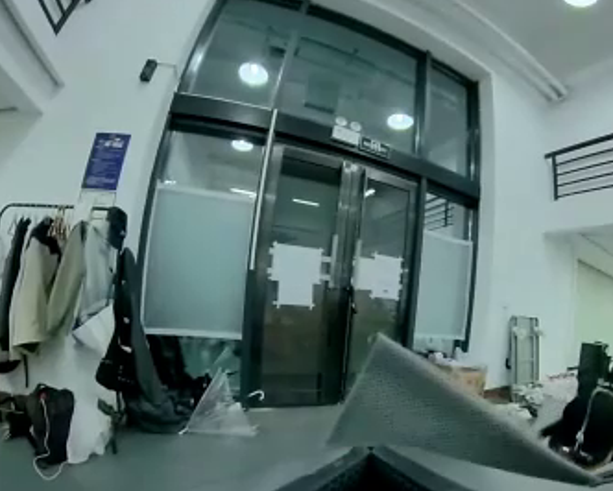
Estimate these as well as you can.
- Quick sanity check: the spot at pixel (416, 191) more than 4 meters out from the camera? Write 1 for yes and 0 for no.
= 0
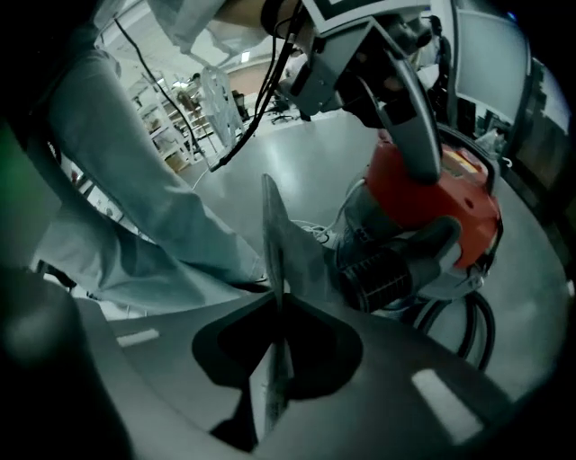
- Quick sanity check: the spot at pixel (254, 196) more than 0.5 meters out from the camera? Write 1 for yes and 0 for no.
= 1
